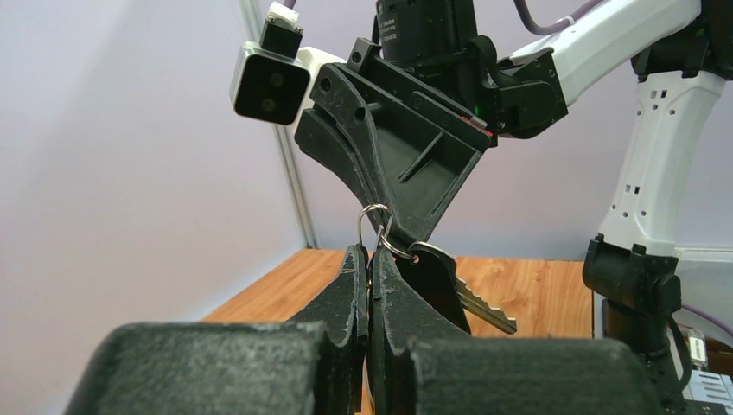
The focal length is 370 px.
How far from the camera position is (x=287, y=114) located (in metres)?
0.246

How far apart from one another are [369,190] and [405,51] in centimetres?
14.0

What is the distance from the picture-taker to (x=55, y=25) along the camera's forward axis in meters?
0.583

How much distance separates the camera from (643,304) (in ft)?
1.342

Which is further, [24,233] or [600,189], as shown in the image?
[600,189]

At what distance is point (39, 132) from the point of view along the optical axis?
1.876 feet

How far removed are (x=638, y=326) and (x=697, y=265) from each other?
0.296 metres

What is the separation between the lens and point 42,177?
575mm

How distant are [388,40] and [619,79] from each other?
1.848 feet

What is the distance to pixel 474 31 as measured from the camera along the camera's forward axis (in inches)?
10.89

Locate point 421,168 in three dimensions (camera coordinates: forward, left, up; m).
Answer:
(0.184, -0.024, 0.021)

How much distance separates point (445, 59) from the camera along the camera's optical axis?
0.261m

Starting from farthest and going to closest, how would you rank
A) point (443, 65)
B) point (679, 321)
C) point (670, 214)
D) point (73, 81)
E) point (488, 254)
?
point (488, 254) > point (73, 81) > point (679, 321) > point (670, 214) > point (443, 65)

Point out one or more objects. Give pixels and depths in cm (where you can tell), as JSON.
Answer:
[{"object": "black-headed key", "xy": [433, 280], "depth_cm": 14.3}, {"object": "keyring", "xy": [373, 207]}]

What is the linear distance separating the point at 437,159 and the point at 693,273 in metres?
0.646

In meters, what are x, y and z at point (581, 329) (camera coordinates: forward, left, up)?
(0.532, -0.298, -0.170)

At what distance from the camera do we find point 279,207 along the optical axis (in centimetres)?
100.9

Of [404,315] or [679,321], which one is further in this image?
[679,321]
